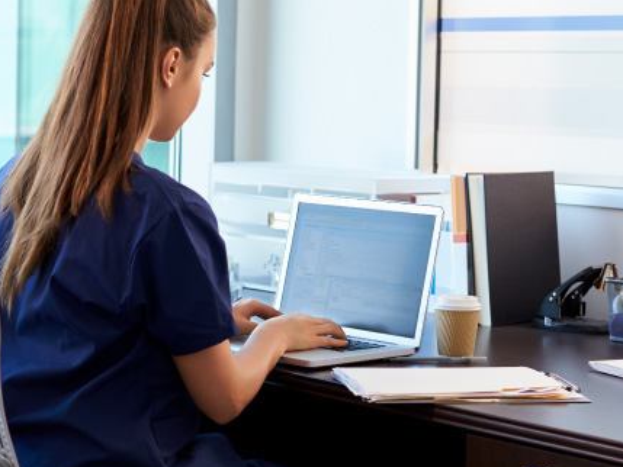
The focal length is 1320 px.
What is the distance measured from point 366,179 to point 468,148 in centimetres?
29

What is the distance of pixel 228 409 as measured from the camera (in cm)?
167

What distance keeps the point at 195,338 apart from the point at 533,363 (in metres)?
0.57

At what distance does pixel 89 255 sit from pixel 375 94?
1.28m

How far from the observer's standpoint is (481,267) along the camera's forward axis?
2270 millimetres

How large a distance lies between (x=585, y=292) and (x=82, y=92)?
1.01 m

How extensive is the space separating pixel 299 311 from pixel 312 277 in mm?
60

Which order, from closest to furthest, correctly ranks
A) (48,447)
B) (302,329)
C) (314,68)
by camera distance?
1. (48,447)
2. (302,329)
3. (314,68)

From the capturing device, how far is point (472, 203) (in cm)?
227

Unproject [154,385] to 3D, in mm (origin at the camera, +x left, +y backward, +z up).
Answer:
(195, -1653, -189)

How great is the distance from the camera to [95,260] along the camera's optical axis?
161 cm

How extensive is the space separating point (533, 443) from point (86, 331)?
551 mm

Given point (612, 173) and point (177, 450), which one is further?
point (612, 173)

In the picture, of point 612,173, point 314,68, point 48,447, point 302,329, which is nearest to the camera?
point 48,447

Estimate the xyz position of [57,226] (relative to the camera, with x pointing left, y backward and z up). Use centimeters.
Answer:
(31, -164, 1)

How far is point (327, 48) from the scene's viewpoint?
2.89 meters

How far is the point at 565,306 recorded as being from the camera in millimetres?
2300

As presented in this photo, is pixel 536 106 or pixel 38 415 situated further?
pixel 536 106

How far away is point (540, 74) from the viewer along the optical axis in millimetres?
2490

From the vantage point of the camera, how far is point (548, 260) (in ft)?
7.76

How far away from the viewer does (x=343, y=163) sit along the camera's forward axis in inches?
113

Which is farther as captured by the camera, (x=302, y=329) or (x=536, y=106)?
(x=536, y=106)

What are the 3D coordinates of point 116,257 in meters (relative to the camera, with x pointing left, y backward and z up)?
(0.24, -1.62, -0.03)
